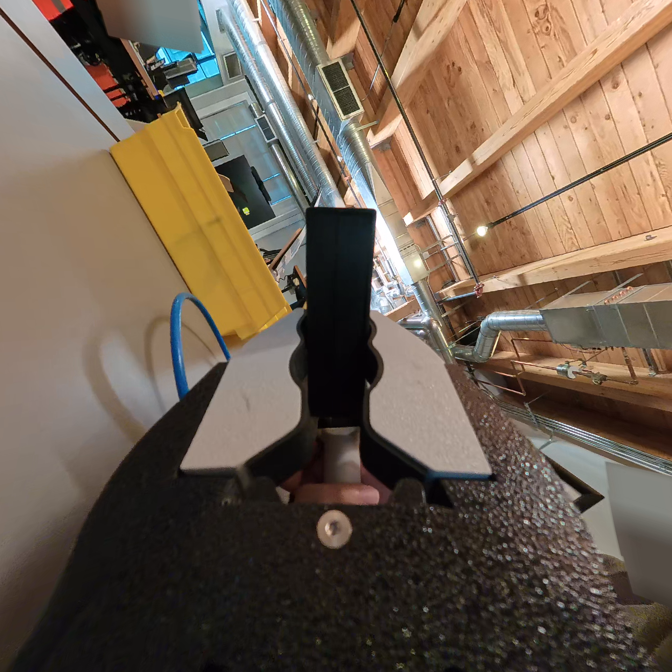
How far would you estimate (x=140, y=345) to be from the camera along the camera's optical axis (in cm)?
18.5

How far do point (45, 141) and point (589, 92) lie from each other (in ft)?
10.135

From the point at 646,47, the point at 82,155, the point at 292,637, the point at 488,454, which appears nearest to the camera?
the point at 292,637

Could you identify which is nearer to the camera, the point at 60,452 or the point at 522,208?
the point at 60,452

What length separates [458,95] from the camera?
112.83 inches

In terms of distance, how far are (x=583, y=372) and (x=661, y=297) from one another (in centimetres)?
83.6

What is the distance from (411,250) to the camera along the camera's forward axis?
3856 millimetres

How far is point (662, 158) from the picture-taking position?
182.6cm

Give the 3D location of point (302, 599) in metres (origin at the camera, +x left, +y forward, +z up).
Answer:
(0.005, 0.041, -0.039)

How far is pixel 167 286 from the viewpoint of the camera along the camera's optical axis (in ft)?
0.969

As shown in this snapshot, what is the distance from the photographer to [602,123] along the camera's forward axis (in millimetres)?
1995

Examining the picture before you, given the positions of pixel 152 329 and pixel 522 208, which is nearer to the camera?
pixel 152 329

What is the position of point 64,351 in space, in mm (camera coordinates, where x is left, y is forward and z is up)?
(118, 123, -7)

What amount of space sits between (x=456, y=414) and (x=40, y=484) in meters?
0.126

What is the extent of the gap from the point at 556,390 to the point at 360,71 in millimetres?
5045

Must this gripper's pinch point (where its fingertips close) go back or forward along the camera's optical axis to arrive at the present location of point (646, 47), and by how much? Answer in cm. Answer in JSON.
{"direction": "forward", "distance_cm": 151.8}

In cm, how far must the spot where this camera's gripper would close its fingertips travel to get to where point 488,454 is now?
9.4

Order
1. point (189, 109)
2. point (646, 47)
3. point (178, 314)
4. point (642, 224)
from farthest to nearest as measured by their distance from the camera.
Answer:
point (189, 109) → point (642, 224) → point (646, 47) → point (178, 314)

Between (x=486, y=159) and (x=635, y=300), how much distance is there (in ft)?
5.595

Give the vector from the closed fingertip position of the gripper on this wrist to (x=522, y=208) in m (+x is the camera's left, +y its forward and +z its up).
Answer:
(-1.890, 2.710, 1.284)

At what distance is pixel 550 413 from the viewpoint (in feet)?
11.361

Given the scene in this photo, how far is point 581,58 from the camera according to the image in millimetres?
1672

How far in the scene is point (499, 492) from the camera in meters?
0.058

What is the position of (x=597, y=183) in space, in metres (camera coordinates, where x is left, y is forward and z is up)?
(-2.041, 2.202, 1.188)

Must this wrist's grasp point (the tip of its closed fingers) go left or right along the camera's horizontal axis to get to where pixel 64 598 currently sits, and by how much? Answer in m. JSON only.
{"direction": "left", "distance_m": 0.043}

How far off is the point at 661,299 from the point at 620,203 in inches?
41.85

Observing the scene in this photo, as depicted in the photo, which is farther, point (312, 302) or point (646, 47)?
point (646, 47)
